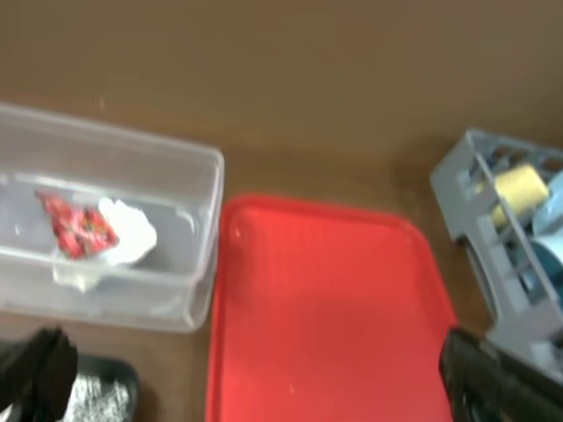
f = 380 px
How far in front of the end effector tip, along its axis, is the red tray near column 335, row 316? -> Approximately 27.5 cm.
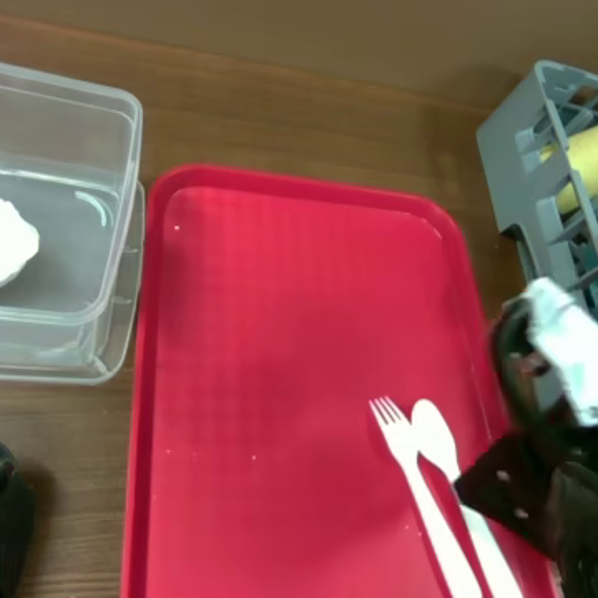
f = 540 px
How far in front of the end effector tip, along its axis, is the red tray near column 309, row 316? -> Approximately 32.7 cm.
